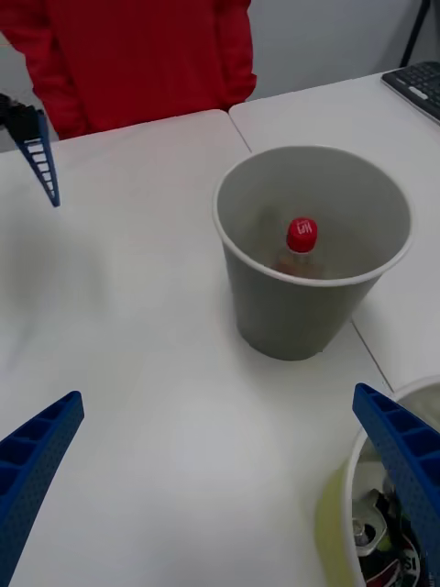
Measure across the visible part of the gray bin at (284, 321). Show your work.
Real span ≈ 19.6 cm
Opposite edges: (223, 179), (363, 297)
Span in pixels = sqrt((363 - 223)^2 + (297 - 179)^2) = 183 px
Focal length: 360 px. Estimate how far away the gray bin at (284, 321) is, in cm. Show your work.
Distance from the camera = focal length * real span / span in pixels = 360 * 19.6 / 183 = 38.6 cm
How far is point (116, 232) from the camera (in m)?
0.67
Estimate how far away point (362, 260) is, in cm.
46.4
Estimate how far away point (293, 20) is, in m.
1.39
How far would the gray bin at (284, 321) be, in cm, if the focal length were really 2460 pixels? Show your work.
Distance from the camera = focal length * real span / span in pixels = 2460 * 19.6 / 183 = 263.5 cm
